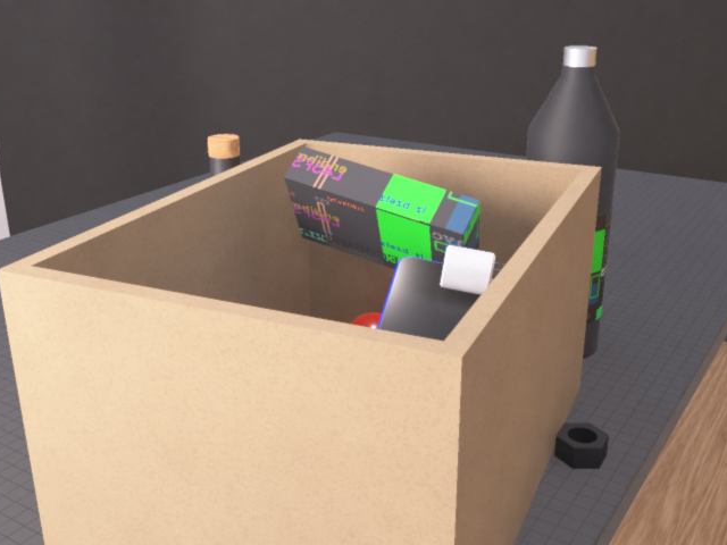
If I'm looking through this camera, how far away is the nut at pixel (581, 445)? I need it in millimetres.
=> 700 millimeters
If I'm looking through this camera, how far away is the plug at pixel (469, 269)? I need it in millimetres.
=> 663 millimeters
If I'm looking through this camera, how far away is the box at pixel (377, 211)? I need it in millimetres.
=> 688 millimeters
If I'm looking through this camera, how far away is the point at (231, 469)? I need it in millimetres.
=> 501 millimeters
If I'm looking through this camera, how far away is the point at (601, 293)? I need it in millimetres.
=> 878 millimeters
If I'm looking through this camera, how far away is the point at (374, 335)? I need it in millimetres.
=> 436 millimeters
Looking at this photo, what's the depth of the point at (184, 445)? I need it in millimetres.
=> 511 millimeters
